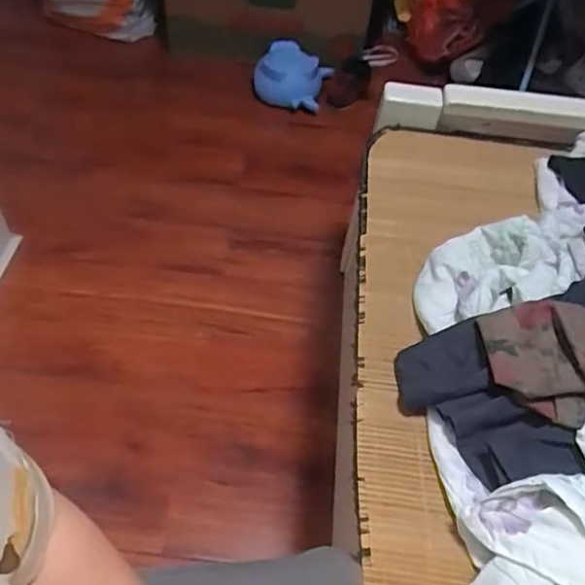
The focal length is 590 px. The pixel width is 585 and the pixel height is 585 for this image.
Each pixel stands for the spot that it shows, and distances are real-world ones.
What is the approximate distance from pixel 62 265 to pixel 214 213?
0.39 m

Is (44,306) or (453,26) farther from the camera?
(453,26)

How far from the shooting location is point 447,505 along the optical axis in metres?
0.62

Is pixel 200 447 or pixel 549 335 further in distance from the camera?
pixel 200 447

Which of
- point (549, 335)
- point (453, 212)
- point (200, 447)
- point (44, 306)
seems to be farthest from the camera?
point (44, 306)

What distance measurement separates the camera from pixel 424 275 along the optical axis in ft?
2.59

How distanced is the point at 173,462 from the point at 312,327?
0.38m

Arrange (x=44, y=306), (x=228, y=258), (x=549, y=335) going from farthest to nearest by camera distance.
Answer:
(x=228, y=258), (x=44, y=306), (x=549, y=335)

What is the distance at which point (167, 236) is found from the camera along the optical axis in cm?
139.6

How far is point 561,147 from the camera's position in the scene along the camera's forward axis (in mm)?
988

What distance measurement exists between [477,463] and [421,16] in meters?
1.44

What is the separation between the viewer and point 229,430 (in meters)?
1.09

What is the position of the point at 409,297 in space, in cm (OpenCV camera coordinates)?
(15.6, 0.7, 78.6)

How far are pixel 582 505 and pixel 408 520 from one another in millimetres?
163

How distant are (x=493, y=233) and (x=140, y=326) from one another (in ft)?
2.42

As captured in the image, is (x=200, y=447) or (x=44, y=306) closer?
(x=200, y=447)

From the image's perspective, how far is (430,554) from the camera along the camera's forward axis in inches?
23.05

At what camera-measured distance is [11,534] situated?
0.28m

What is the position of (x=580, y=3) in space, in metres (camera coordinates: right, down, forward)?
(0.757, -0.761, 1.538)

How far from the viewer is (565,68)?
172.0 centimetres

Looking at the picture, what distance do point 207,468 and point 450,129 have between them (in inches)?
28.62

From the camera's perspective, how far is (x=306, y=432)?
1083mm

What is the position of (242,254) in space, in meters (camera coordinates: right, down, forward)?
(-0.115, -0.088, 1.342)
